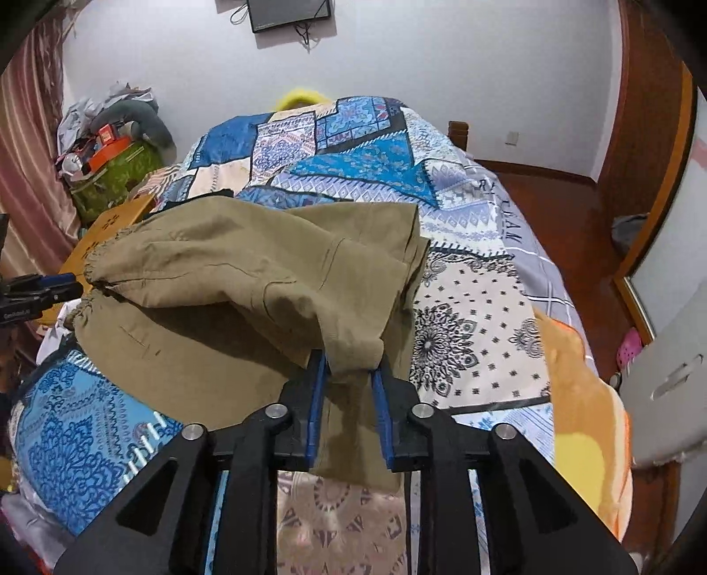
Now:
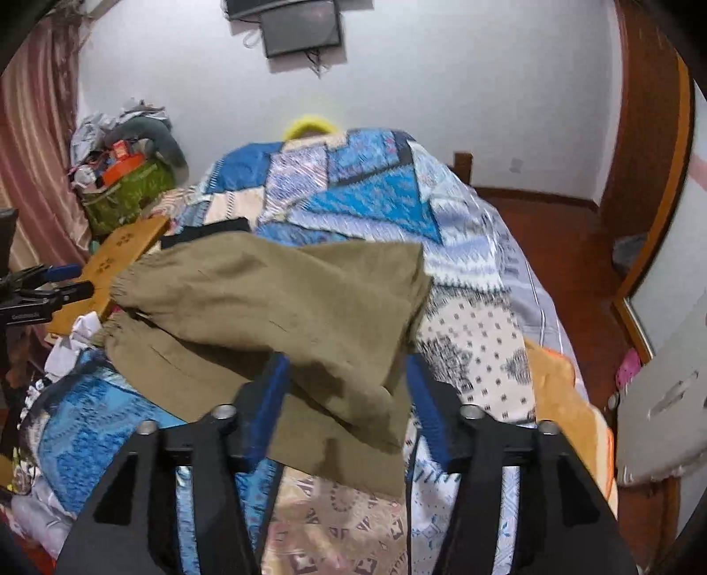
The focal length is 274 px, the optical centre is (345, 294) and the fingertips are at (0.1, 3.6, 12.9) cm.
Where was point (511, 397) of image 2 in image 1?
[521, 373]
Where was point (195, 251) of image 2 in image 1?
[169, 217]
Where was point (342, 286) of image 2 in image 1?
[329, 247]
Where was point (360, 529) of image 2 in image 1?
[351, 530]
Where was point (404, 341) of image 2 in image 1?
[399, 308]
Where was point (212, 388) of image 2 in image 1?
[178, 363]
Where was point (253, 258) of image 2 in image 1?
[229, 222]
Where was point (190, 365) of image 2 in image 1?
[155, 339]
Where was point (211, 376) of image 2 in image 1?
[177, 349]
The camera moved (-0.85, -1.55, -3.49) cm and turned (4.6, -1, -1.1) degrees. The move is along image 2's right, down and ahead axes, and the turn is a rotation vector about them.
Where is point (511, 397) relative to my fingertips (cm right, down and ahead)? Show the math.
Match in image 1: (521, 373)
Lens distortion: too large to triangulate
Estimated depth ~ 22.8 cm
Right of the camera ~ 17.0 cm
Down from the camera ~ 10.6 cm
Offset = (right, down, depth) - fingertips = (17.0, 10.6, 22.8) - (0.1, 3.6, 12.9) = (16.9, 7.0, 9.9) cm
If I closed now, would that point be between the fingertips? no
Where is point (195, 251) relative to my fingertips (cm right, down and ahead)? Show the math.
Match in image 1: (169, 217)
Lens distortion: too large to triangulate
Estimated depth ~ 29.5 cm
Right of the camera ~ -18.3 cm
Down from the camera ~ -5.1 cm
Offset = (right, down, depth) - fingertips = (-18.3, -5.1, 29.5) - (0.1, 3.6, 12.9) = (-18.4, -8.7, 16.6) cm
If I closed now, would that point be between the fingertips? no
